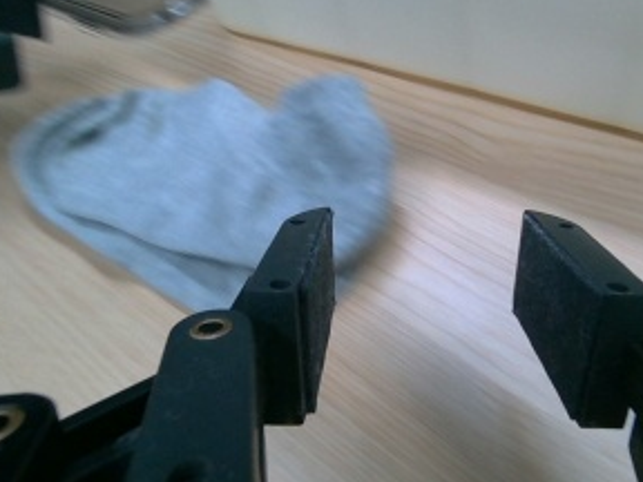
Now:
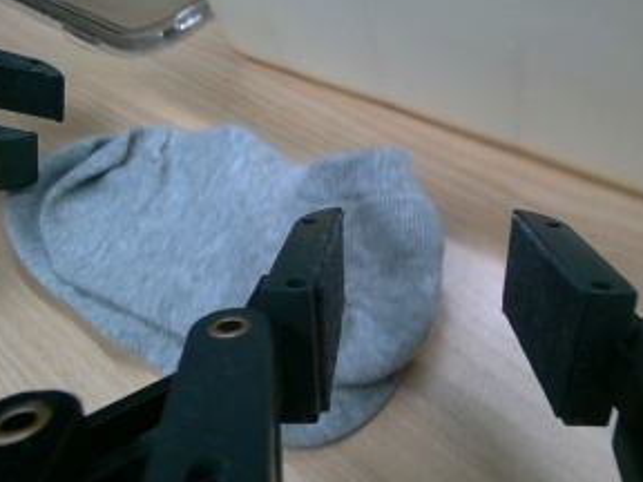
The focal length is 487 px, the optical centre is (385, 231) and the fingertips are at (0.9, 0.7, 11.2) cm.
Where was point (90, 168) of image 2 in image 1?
[88, 121]
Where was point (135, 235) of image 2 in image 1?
[129, 173]
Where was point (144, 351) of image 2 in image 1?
[134, 265]
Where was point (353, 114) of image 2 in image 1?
[329, 74]
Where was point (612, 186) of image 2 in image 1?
[553, 116]
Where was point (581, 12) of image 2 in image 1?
out of view
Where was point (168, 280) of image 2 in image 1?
[157, 205]
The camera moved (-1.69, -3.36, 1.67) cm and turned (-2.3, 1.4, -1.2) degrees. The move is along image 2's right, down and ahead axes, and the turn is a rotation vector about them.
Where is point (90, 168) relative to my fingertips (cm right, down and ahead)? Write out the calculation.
Same point in image 1: (88, 121)
Lens distortion: small
Corrected for the turn = (88, 121) rotated by (2.3, -1.4, 1.2) degrees = (71, 92)
Shift in y = 92 - 168 = -76 px
Pixels from centre = 92 - 231 = -139 px
Depth = (focal length × move down - pixels from centre × move ahead) / shift = (487 × (-3.36) - (-139) × 1.67) / (-76) = (-1636.32 - (-232.13)) / (-76) = -1404.19 / (-76) = 18.5 cm
Right of the camera = (x - centre x) × depth / focal length = (90 - 385) × 18.5 / 487 = -11.2 cm
Down from the camera = (y - centre y) × depth / focal length = (168 - 231) × 18.5 / 487 = -2.4 cm
From the fingertips = (right, down, depth) - fingertips = (-11.2, -2.4, 18.5) - (0.9, 0.7, 11.2) = (-12.1, -3.1, 7.3) cm
Between the fingers? no
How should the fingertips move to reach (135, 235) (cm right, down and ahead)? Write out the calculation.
Same point in image 1: (129, 173)
Lens distortion: small
Corrected for the turn = (129, 173) rotated by (2.3, -1.4, 1.2) degrees = (114, 147)
Shift in y = 147 - 235 = -88 px
Pixels from centre = 147 - 231 = -84 px
Depth = (focal length × move down - pixels from centre × move ahead) / shift = (487 × (-3.36) - (-84) × 1.67) / (-88) = (-1636.32 - (-140.28)) / (-88) = -1496.04 / (-88) = 17.0 cm
Right of the camera = (x - centre x) × depth / focal length = (135 - 385) × 17.0 / 487 = -8.7 cm
Down from the camera = (y - centre y) × depth / focal length = (235 - 231) × 17.0 / 487 = 0.1 cm
From the fingertips = (right, down, depth) - fingertips = (-8.7, 0.1, 17.0) - (0.9, 0.7, 11.2) = (-9.6, -0.6, 5.8) cm
Between the fingers? no
